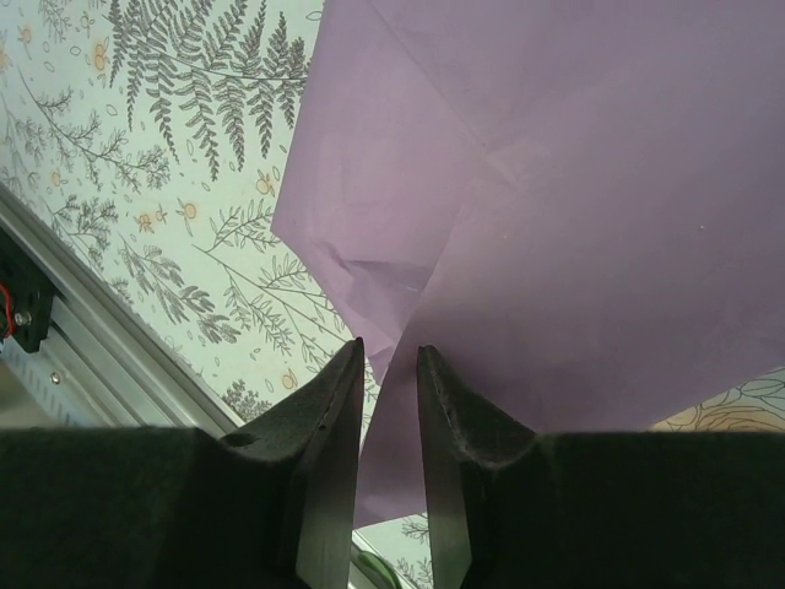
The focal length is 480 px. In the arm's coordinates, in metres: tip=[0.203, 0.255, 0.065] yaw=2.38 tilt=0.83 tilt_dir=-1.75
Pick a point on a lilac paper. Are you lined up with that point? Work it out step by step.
Lilac paper: pixel (548, 178)
Going straight down, the gripper lands at: (400, 348)
Offset right in the picture ≈ 0.037 m
Offset up in the picture ≈ 0.054 m
Picture right, in the arm's axes = (cos(yaw), sin(yaw)) = (cos(2.38), sin(2.38)) = (-0.724, 0.690)
Picture up, in the arm's axes = (-sin(yaw), cos(yaw)) = (-0.690, -0.724)
Move = offset right × picture right + offset up × picture up = 0.037 × (-0.724, 0.690) + 0.054 × (-0.690, -0.724) = (-0.064, -0.014) m
Target = tip + move = (0.203, 0.255) + (-0.064, -0.014) = (0.139, 0.241) m
Distance to move = √((-0.064)² + (-0.014)²) = 0.066 m
Lined up (within 0.02 m)? 0.066 ≥ 0.02, so no
